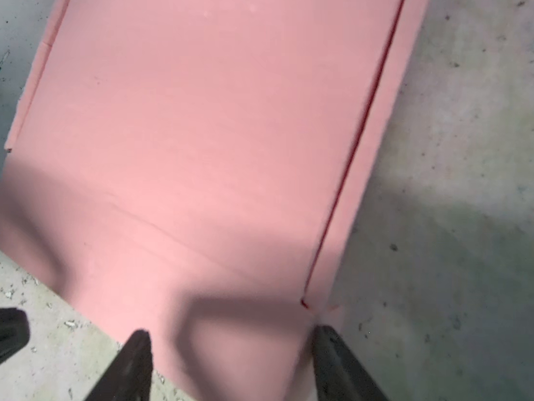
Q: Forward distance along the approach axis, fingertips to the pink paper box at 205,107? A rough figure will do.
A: Approximately 0.05 metres
